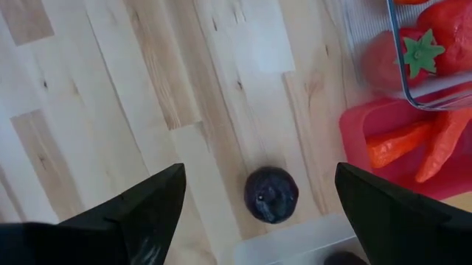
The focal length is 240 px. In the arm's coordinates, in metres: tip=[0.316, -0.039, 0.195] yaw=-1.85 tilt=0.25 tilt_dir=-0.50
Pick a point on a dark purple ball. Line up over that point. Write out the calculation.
Dark purple ball: pixel (271, 190)
Going straight down, the gripper lands at: (238, 130)
Error right in the picture ≈ 0.035 m
Error up in the picture ≈ -0.063 m
Picture right, in the arm's axes = (cos(yaw), sin(yaw)) = (cos(-1.85), sin(-1.85)) = (-0.276, -0.961)
Picture up, in the arm's axes = (-sin(yaw), cos(yaw)) = (0.961, -0.276)
Move = error right × picture right + error up × picture up = 0.035 × (-0.276, -0.961) + (-0.063) × (0.961, -0.276) = (-0.070, -0.016) m
Target = tip + move = (0.316, -0.039) + (-0.070, -0.016) = (0.246, -0.055) m
Distance to move = √((-0.070)² + (-0.016)²) = 0.072 m
Lined up before the move (within 0.02 m)? 0.072 ≥ 0.02, so no
